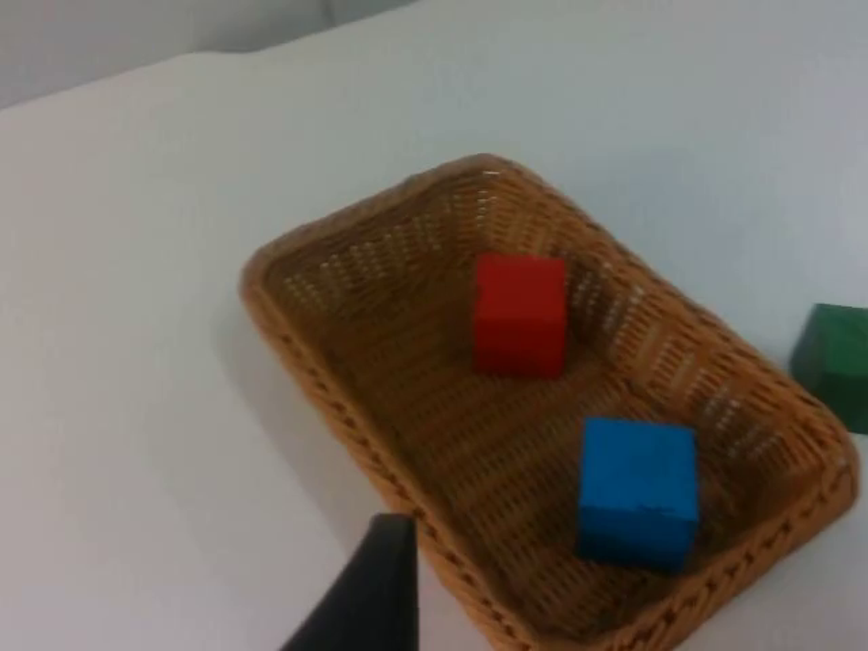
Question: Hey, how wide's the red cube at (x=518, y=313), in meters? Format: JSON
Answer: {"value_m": 0.050}

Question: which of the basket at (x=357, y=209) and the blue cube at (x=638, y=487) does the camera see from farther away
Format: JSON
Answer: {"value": "basket"}

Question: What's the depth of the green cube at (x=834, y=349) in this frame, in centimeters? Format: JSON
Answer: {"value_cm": 44.0}

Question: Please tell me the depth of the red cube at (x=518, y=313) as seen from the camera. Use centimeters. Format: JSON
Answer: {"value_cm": 44.4}

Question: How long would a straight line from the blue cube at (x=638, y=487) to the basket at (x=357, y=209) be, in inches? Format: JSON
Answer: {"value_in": 9.2}

